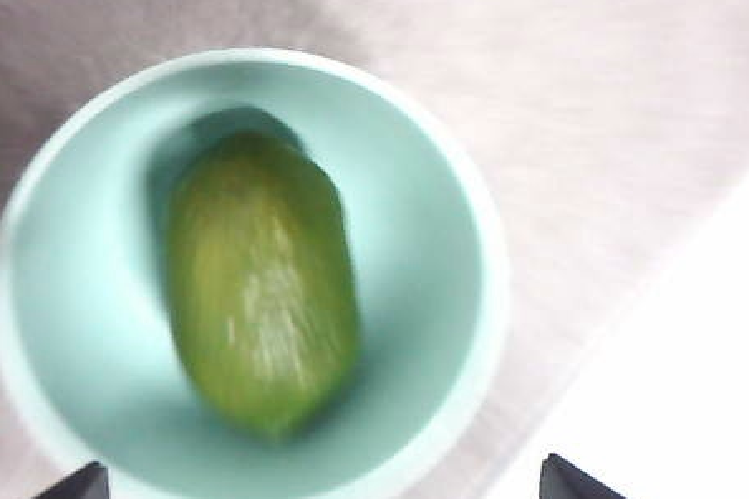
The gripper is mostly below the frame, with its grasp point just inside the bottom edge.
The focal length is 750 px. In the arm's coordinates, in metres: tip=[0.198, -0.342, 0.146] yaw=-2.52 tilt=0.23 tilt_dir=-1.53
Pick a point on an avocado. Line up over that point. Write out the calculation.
Avocado: pixel (262, 285)
Spot straight below the gripper: (295, 366)
Error right in the picture ≈ -0.009 m
Error up in the picture ≈ 0.022 m
Picture right, in the arm's axes = (cos(yaw), sin(yaw)) = (cos(-2.52), sin(-2.52)) = (-0.813, -0.582)
Picture up, in the arm's axes = (-sin(yaw), cos(yaw)) = (0.582, -0.813)
Move = error right × picture right + error up × picture up = -0.009 × (-0.813, -0.582) + 0.022 × (0.582, -0.813) = (0.020, -0.013) m
Goal = tip + move = (0.198, -0.342) + (0.020, -0.013) = (0.218, -0.355) m
Distance to move = √(0.020² + (-0.013)²) = 0.024 m
Lined up before moving (within 0.02 m)? 0.024 ≥ 0.02, so no
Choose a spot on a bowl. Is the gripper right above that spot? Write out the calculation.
Bowl: pixel (58, 315)
Spot straight below the gripper: (295, 366)
Error right in the picture ≈ -0.060 m
Error up in the picture ≈ 0.014 m
Picture right, in the arm's axes = (cos(yaw), sin(yaw)) = (cos(-2.52), sin(-2.52)) = (-0.813, -0.582)
Picture up, in the arm's axes = (-sin(yaw), cos(yaw)) = (0.582, -0.813)
Move = error right × picture right + error up × picture up = -0.060 × (-0.813, -0.582) + 0.014 × (0.582, -0.813) = (0.057, 0.024) m
Goal = tip + move = (0.198, -0.342) + (0.057, 0.024) = (0.255, -0.318) m
Distance to move = √(0.057² + 0.024²) = 0.062 m
Lined up (within 0.02 m)? 0.062 ≥ 0.02, so no
